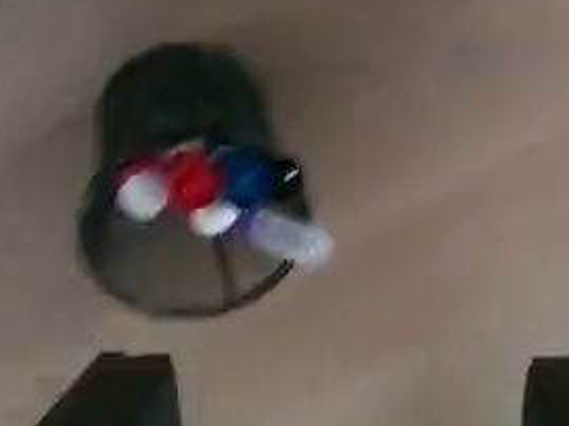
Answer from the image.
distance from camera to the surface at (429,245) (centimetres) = 48
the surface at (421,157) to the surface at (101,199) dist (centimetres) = 19
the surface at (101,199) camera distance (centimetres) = 32
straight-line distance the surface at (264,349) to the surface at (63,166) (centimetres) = 17
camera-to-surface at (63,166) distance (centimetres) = 42
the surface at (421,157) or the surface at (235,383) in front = surface at (421,157)
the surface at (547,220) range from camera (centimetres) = 49
